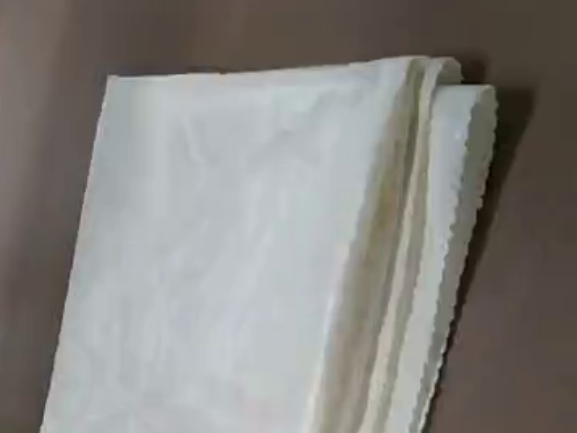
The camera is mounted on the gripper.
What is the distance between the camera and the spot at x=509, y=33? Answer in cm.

28.7 cm

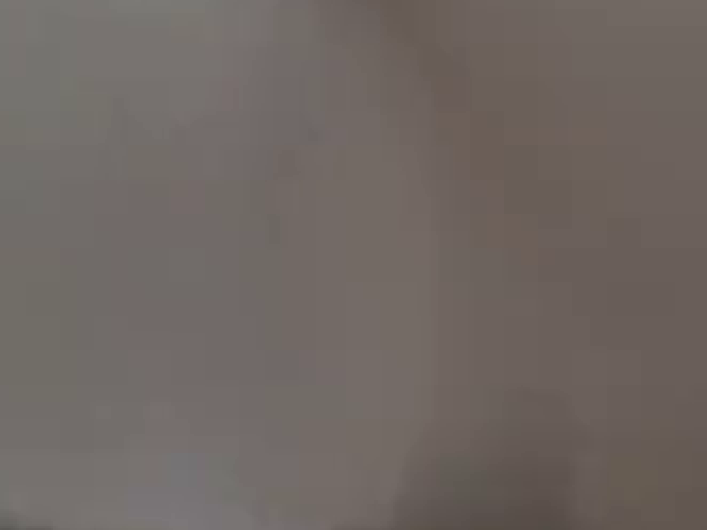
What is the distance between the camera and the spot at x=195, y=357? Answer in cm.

18.4 cm

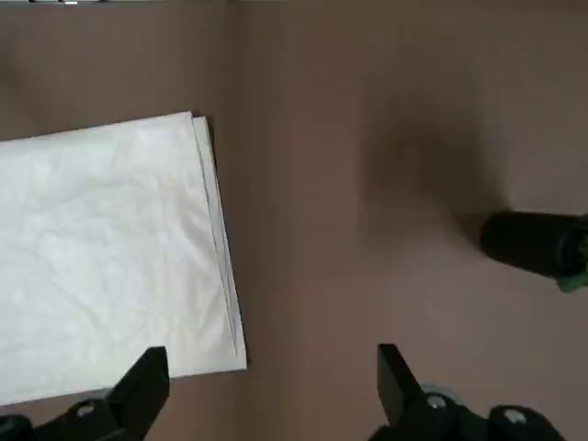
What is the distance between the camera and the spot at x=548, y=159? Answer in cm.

65.1 cm

